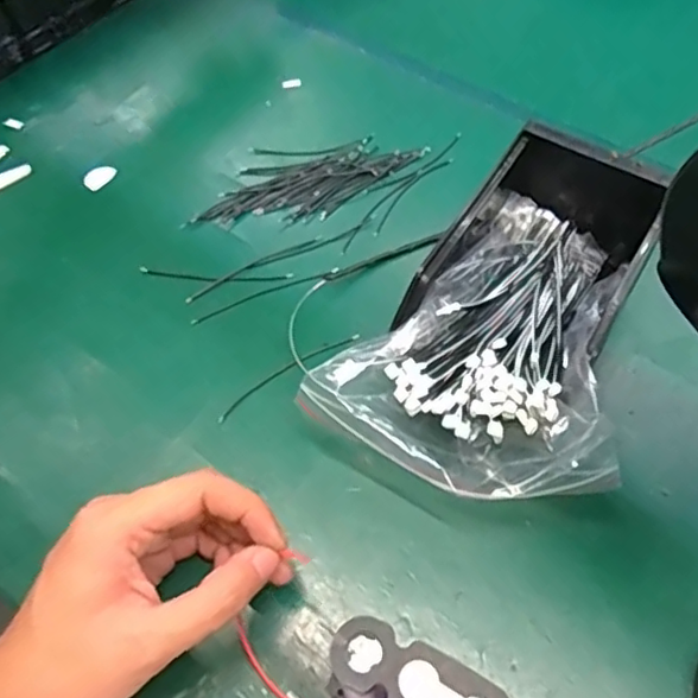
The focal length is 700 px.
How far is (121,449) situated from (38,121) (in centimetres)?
30.9

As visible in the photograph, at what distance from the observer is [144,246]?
488 mm

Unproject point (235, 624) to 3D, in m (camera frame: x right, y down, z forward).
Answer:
(-0.054, 0.132, 0.352)

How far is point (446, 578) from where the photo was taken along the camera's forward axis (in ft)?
1.181

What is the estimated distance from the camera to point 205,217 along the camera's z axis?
50.1 centimetres

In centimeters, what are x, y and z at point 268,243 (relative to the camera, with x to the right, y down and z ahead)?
(-5.5, -7.4, 48.9)

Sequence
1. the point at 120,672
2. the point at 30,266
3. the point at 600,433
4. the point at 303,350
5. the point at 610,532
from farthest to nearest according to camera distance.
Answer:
the point at 30,266
the point at 303,350
the point at 610,532
the point at 600,433
the point at 120,672

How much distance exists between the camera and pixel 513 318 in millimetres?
390

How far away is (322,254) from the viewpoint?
480 millimetres

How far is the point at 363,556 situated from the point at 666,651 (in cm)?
15.4

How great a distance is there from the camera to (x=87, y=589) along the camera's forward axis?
29.7cm

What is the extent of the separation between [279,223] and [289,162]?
0.063m

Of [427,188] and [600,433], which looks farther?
[427,188]

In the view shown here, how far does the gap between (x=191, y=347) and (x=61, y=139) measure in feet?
0.782

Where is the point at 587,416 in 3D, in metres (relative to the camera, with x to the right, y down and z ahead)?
(0.115, 0.032, 0.329)

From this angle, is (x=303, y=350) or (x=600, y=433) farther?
(x=303, y=350)

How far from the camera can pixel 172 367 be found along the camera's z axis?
1.421 ft

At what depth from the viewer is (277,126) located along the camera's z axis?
1.816 feet

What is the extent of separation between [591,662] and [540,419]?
0.117 meters

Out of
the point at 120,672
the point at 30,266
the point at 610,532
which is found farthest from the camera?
the point at 30,266

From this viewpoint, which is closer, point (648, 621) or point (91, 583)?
point (91, 583)

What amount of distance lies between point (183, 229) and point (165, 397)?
0.438 feet

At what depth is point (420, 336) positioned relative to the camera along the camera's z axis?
14.71 inches
